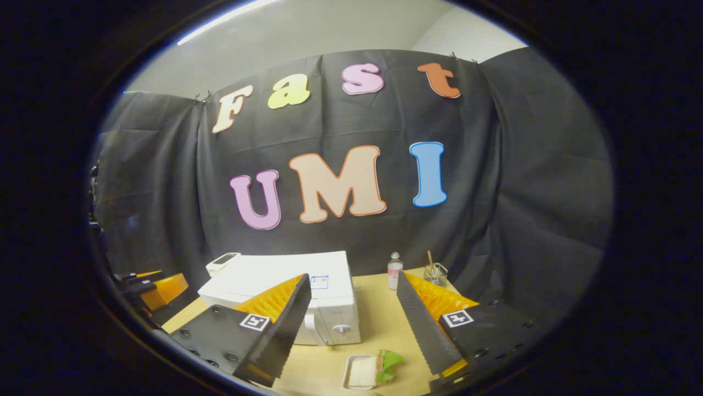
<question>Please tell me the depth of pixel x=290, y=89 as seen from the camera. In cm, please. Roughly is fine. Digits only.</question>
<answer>60</answer>
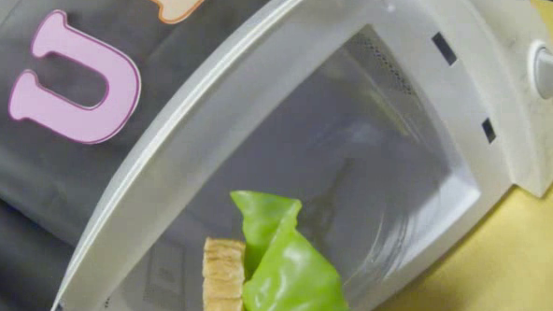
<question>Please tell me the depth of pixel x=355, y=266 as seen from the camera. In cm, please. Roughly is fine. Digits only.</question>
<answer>26</answer>
